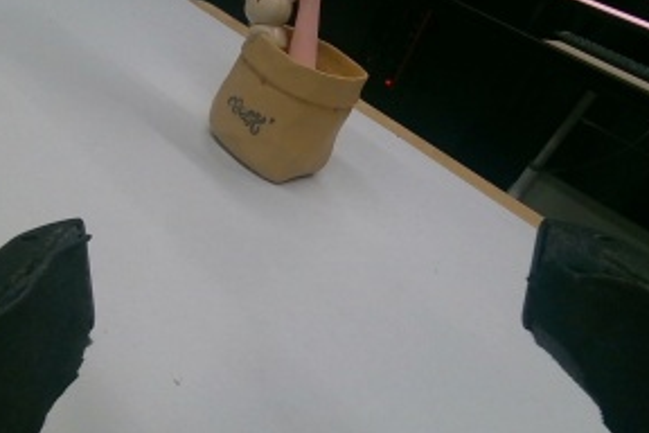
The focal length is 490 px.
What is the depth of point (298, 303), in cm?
23.0
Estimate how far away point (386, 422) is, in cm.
19.0
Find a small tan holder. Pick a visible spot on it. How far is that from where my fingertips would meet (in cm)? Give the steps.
Where the fingertips would meet: at (305, 235), depth ≈ 11.2 cm
Small tan holder: at (282, 102), depth ≈ 28.3 cm
Forward = object depth − fingertip depth = 28.3 − 11.2 = 17.1 cm
Right of the fingertips ≈ 0.0 cm
Down from the fingertips ≈ -6.7 cm
Distance = √(forward² + right² + down²) = √(17.1² + 0.0² + (-6.7)²) = 18.4 cm
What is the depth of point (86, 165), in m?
0.258
